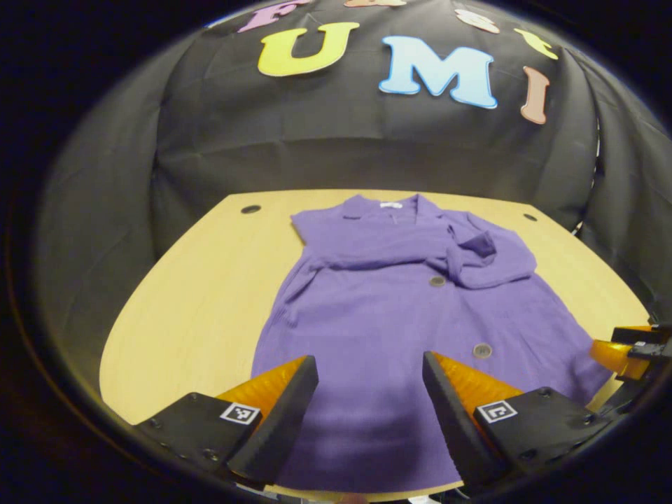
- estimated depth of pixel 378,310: 28 cm
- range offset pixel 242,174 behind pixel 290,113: 15 cm
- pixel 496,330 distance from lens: 22 cm
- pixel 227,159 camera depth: 72 cm
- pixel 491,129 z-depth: 52 cm
